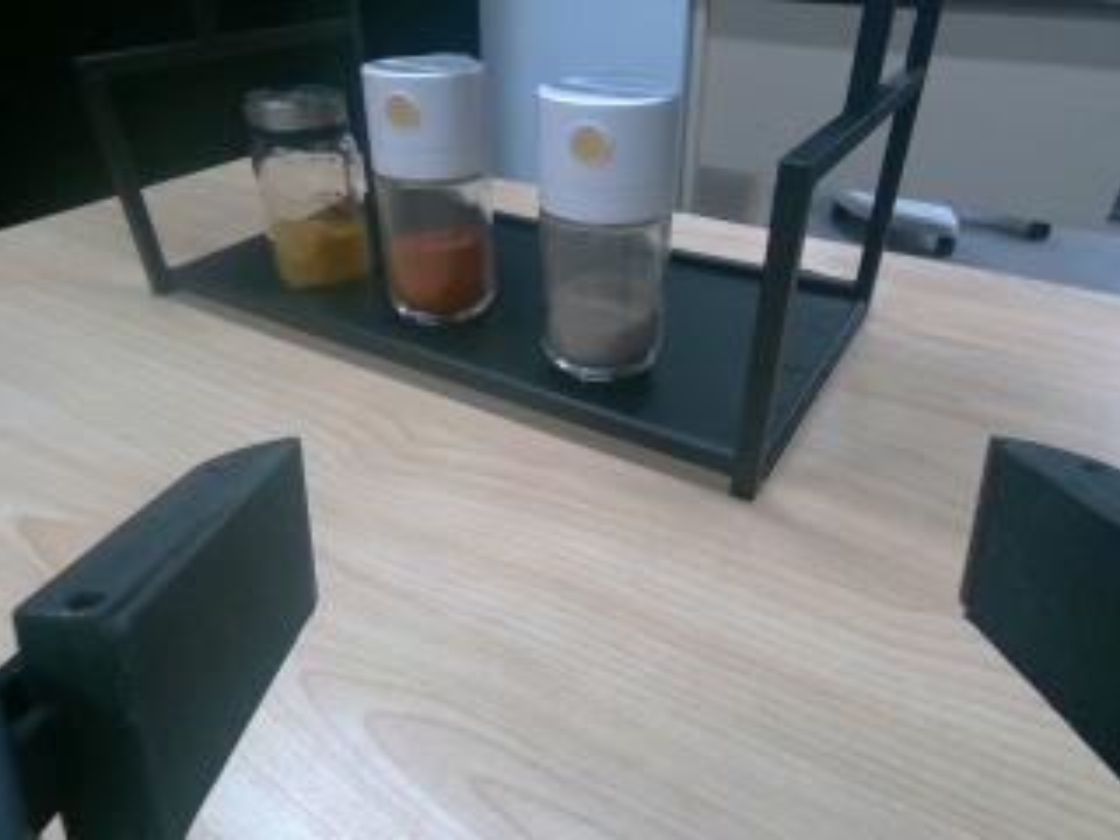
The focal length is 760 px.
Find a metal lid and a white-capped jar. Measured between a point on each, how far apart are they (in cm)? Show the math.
Metal lid: at (309, 106), depth ≈ 45.3 cm
White-capped jar: at (607, 113), depth ≈ 31.7 cm
Gap across the image ≈ 18.1 cm
Depth gap = 45.3 - 31.7 = 13.6 cm
Total distance = √(gap across the image² + depth gap²) = √(18.1² + 13.6²) = 22.6 cm
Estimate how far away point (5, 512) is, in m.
0.34
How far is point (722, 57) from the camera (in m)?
1.63
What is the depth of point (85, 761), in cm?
6.2
